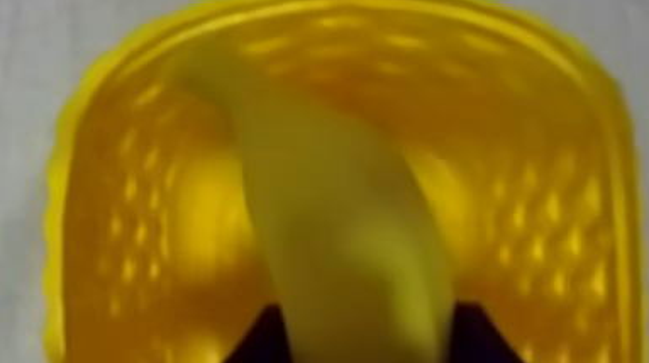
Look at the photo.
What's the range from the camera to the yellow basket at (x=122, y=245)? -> 21.6 centimetres.
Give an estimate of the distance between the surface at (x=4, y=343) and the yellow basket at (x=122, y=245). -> 11.0 centimetres.
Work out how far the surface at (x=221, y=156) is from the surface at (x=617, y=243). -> 16.2 centimetres.
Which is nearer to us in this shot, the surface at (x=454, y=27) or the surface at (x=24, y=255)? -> The surface at (x=454, y=27).
